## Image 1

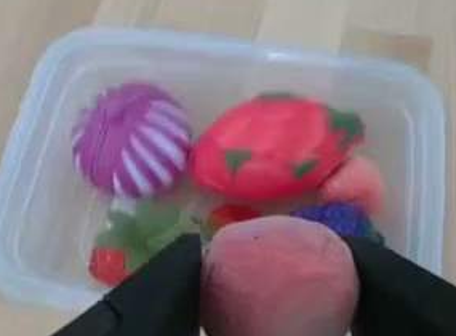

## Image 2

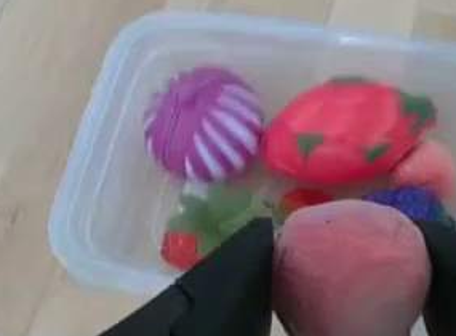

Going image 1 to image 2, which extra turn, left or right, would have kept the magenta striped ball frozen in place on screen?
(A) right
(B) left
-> (A) right
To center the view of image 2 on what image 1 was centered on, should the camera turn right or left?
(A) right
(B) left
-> (A) right
